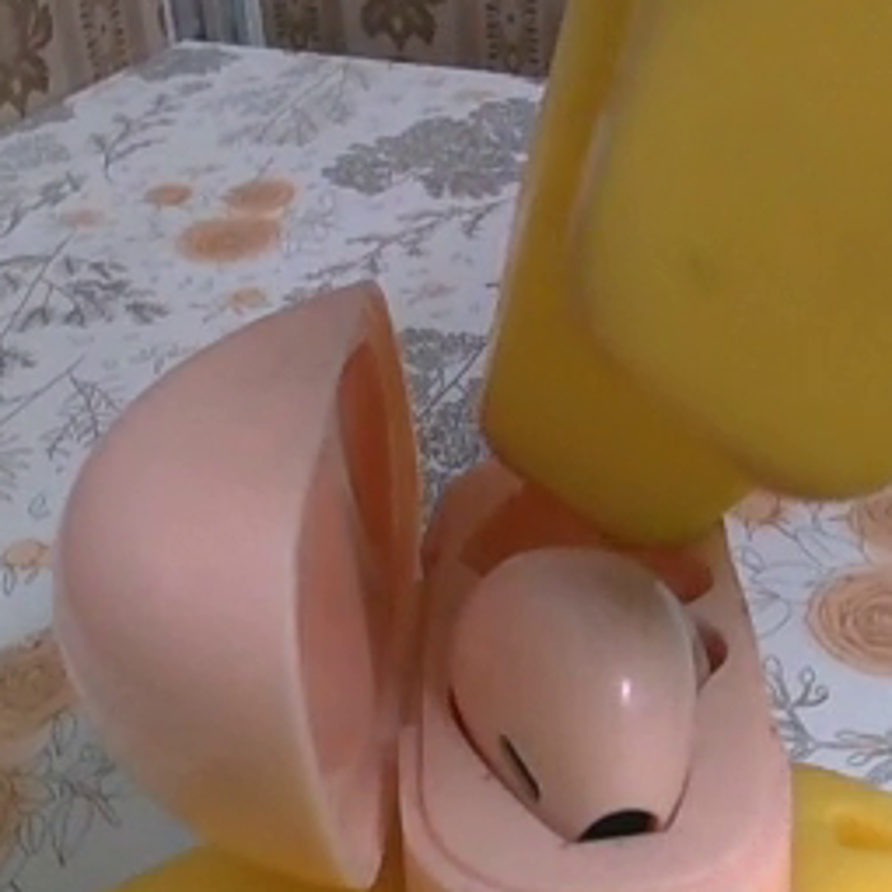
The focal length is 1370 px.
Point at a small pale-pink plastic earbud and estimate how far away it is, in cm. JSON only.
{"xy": [575, 659], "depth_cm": 6.7}
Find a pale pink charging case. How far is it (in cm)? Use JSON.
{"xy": [257, 603], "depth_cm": 6.0}
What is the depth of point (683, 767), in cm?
6.7
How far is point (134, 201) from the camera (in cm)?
56.1
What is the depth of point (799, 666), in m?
0.315
